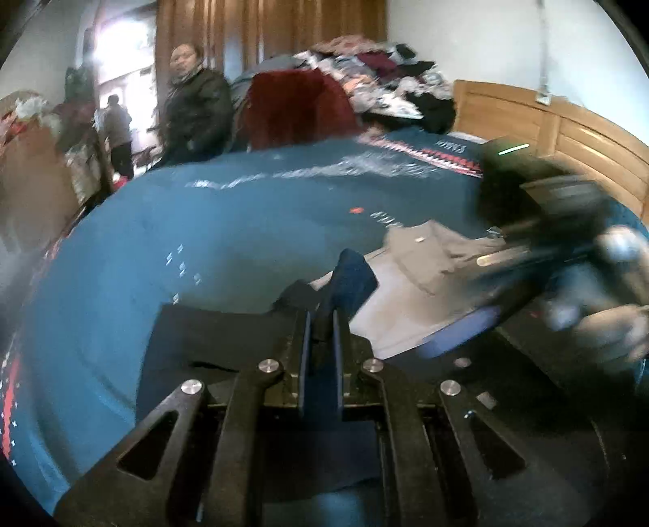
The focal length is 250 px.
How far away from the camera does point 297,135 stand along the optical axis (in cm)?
116.1

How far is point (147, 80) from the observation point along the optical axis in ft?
6.16

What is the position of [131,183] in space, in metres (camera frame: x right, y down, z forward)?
(-0.592, -0.226, 0.567)

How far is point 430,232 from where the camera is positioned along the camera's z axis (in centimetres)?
35.7

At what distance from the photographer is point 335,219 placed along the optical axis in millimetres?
401

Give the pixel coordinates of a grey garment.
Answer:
(409,280)

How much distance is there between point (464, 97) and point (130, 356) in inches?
69.20

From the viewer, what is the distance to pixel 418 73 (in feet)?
3.94

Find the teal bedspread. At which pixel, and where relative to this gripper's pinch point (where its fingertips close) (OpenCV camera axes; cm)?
(227,227), offset (-15.0, -8.1, 23.6)

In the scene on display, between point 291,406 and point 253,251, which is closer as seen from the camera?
point 291,406

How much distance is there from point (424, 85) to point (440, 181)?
3.560 ft

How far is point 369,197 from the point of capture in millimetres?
484

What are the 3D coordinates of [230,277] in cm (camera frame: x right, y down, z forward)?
(-10.8, 2.4, 27.2)

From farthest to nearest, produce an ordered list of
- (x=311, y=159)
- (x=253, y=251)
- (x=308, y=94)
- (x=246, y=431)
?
(x=308, y=94) → (x=311, y=159) → (x=253, y=251) → (x=246, y=431)

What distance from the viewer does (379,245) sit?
0.34m

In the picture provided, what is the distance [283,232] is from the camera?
362 mm

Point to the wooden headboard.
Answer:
(568, 134)

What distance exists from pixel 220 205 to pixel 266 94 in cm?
91.3

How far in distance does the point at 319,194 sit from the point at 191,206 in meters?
0.26

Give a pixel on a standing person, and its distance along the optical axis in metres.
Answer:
[194, 110], 0.912 metres

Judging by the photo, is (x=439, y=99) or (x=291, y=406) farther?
(x=439, y=99)
